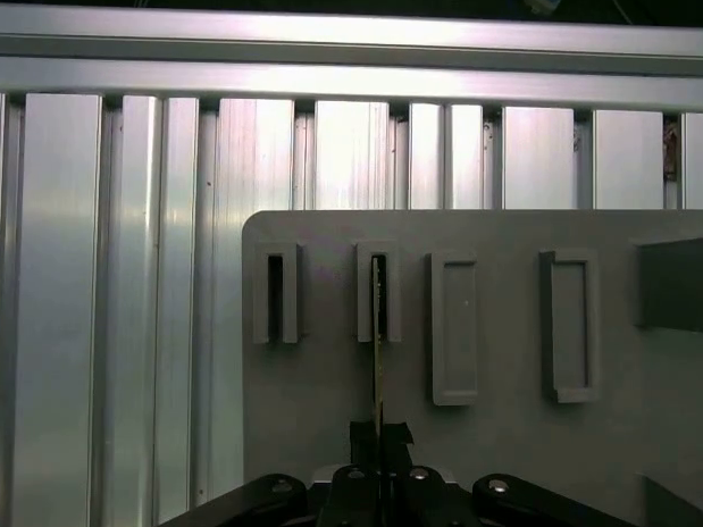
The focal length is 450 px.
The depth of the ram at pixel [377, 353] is 159 millimetres.
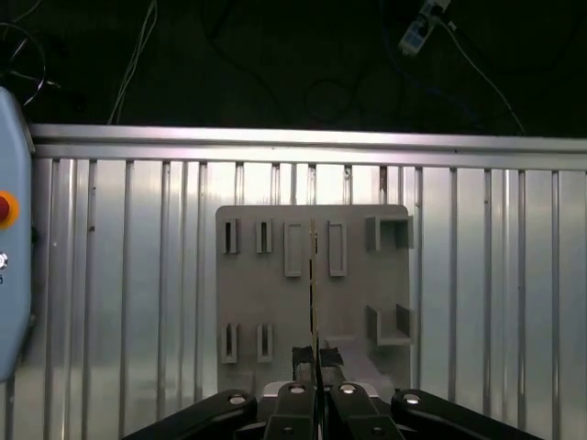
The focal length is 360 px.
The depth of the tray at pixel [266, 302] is 385 millimetres.
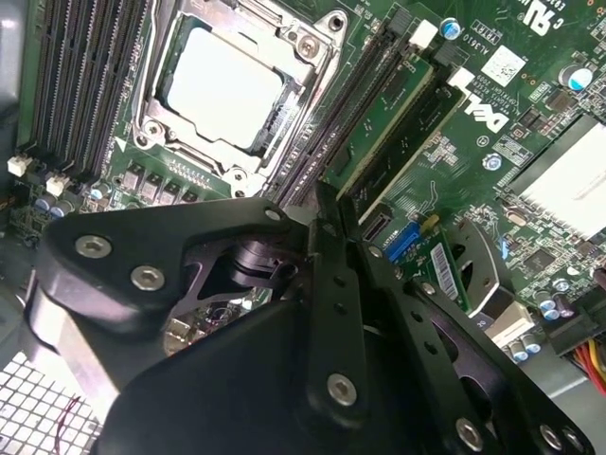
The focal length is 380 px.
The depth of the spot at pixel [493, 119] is 163 millimetres.
